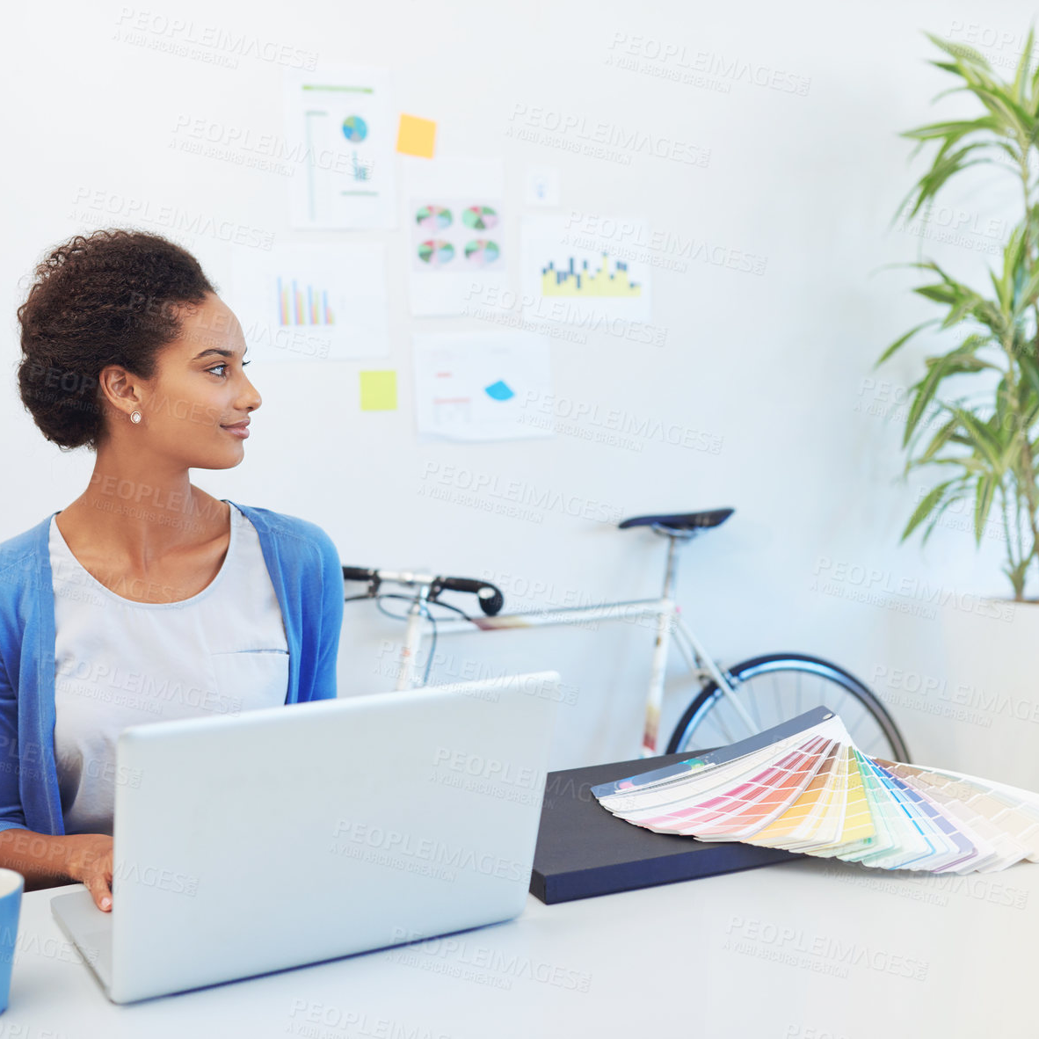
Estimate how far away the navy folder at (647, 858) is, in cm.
107.6
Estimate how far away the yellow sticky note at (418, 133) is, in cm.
253.5
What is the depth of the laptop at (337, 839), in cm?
84.8
